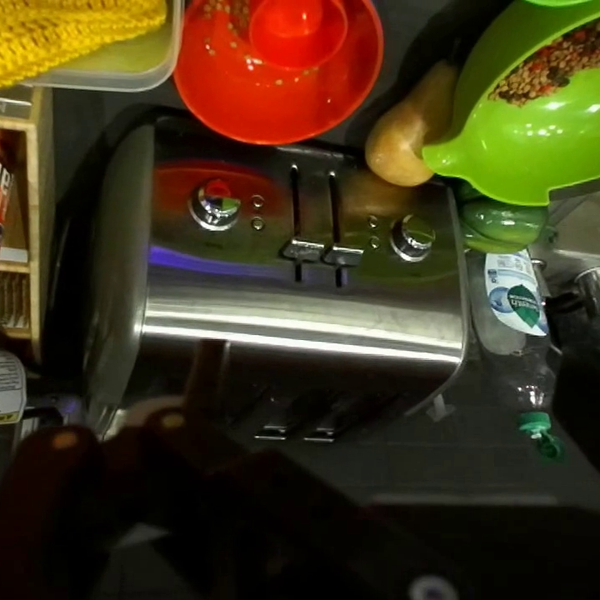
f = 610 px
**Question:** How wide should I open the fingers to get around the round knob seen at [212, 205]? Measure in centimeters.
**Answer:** 3.2 cm

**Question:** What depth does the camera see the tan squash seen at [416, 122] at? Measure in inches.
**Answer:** 18.2 in

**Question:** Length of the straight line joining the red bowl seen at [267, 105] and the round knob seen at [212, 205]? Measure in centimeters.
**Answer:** 9.1 cm

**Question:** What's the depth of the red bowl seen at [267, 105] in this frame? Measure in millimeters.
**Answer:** 460 mm

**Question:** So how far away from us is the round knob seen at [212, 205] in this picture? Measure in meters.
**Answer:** 0.437 m

